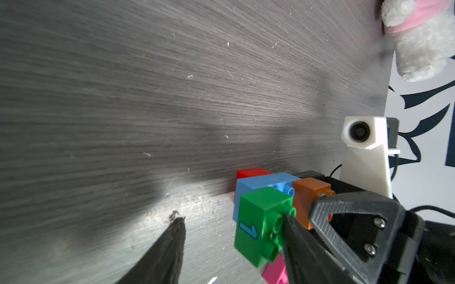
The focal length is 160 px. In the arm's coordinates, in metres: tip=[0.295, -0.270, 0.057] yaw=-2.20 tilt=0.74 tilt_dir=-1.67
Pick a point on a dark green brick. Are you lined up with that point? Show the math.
Dark green brick: pixel (260, 221)
Going straight down, the gripper lands at: (231, 226)
Error right in the picture ≈ 0.004 m
Error up in the picture ≈ 0.012 m
Picture right, in the arm's axes = (cos(yaw), sin(yaw)) = (cos(-2.20), sin(-2.20)) = (-0.589, -0.808)
Picture up, in the arm's axes = (-sin(yaw), cos(yaw)) = (0.808, -0.589)
Move = error right × picture right + error up × picture up = 0.004 × (-0.589, -0.808) + 0.012 × (0.808, -0.589) = (0.007, -0.010) m
New position = tip + move = (0.295, -0.270) + (0.007, -0.010) = (0.302, -0.280) m
Distance to move = √(0.007² + (-0.010)²) = 0.012 m
Lined up (within 0.02 m)? 0.012 < 0.02, so yes
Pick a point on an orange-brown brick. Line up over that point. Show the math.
Orange-brown brick: pixel (307, 196)
Going straight down, the gripper lands at: (231, 226)
Error right in the picture ≈ 0.063 m
Error up in the picture ≈ 0.003 m
Picture right, in the arm's axes = (cos(yaw), sin(yaw)) = (cos(-2.20), sin(-2.20)) = (-0.589, -0.808)
Picture up, in the arm's axes = (-sin(yaw), cos(yaw)) = (0.808, -0.589)
Move = error right × picture right + error up × picture up = 0.063 × (-0.589, -0.808) + 0.003 × (0.808, -0.589) = (-0.035, -0.053) m
New position = tip + move = (0.295, -0.270) + (-0.035, -0.053) = (0.260, -0.323) m
Distance to move = √((-0.035)² + (-0.053)²) = 0.064 m
Lined up before moving (within 0.02 m)? 0.064 ≥ 0.02, so no
